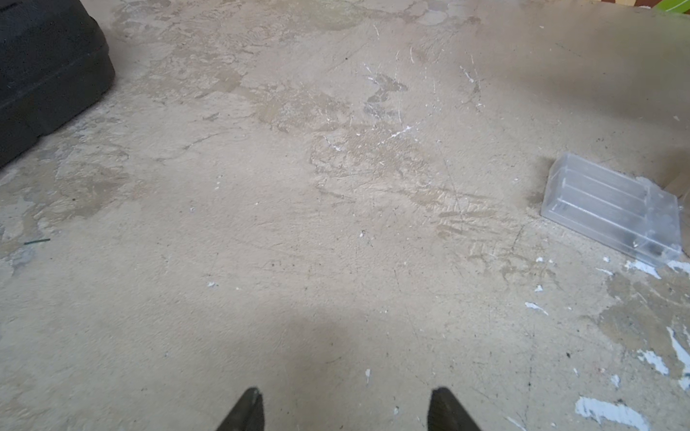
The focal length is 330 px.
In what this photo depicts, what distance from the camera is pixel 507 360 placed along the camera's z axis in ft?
0.560

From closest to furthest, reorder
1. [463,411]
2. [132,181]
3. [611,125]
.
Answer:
[463,411], [132,181], [611,125]

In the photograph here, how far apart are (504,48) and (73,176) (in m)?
0.398

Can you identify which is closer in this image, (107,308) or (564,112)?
(107,308)

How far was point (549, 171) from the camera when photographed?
0.249 meters

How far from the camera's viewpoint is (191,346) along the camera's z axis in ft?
0.537

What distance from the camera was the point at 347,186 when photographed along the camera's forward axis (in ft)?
0.752

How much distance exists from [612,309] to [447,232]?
10.3cm

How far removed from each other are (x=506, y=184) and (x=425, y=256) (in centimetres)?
9.2

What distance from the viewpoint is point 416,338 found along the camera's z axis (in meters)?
0.174

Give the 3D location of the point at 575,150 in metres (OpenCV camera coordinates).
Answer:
(0.189, -0.050, 0.268)

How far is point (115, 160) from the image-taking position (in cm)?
22.6

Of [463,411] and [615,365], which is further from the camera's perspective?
[615,365]

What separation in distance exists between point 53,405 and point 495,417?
20.4 centimetres

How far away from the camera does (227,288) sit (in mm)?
182

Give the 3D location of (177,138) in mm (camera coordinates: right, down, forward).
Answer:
(-123, -53, 242)

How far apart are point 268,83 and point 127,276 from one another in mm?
182

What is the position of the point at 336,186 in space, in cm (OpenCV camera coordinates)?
(-0.6, -1.8, 22.8)

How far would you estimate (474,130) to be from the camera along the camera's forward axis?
27.2 cm

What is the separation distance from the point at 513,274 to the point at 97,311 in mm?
235

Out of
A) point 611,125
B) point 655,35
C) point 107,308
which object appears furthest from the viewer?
point 655,35

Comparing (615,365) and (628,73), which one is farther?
(628,73)

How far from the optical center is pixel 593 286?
0.199 metres
